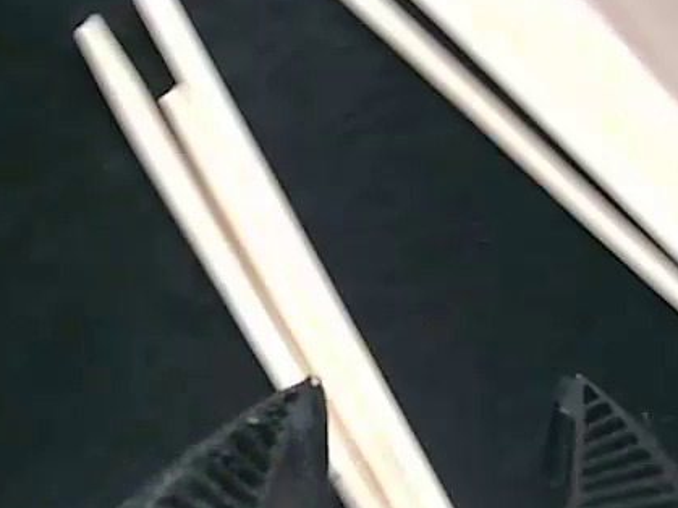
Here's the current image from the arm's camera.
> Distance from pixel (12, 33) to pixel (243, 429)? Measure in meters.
Roughly 0.110 m.
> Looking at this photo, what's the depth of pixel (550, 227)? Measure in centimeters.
That's 18.9 cm.
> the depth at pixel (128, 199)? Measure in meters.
It's roughly 0.167 m from the lens.
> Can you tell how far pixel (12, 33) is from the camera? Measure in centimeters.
Close to 16.9 cm.
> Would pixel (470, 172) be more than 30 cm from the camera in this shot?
no
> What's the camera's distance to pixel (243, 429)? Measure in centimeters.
It's roughly 11.3 cm from the lens.
